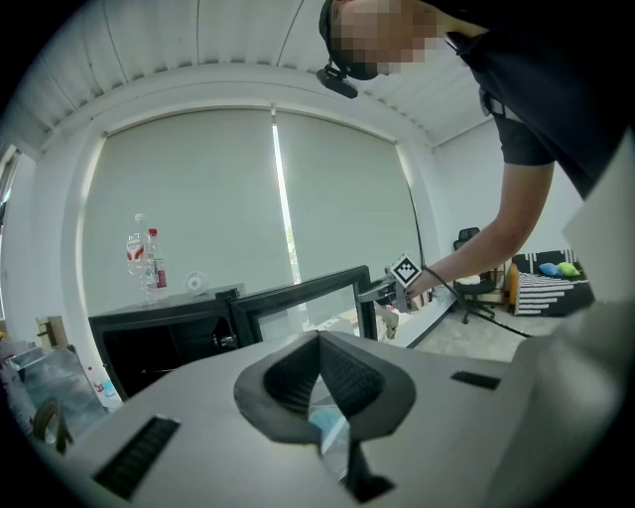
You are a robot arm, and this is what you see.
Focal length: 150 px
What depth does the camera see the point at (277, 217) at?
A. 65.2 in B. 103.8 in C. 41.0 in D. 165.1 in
C
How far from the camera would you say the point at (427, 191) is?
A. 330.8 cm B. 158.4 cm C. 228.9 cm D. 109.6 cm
B
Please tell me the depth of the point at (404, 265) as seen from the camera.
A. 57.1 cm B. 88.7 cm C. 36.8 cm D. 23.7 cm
C
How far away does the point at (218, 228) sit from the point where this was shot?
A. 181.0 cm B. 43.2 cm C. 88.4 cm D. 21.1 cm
C
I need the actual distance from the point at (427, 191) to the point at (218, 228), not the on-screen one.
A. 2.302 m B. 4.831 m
A
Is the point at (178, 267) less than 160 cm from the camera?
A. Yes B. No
A
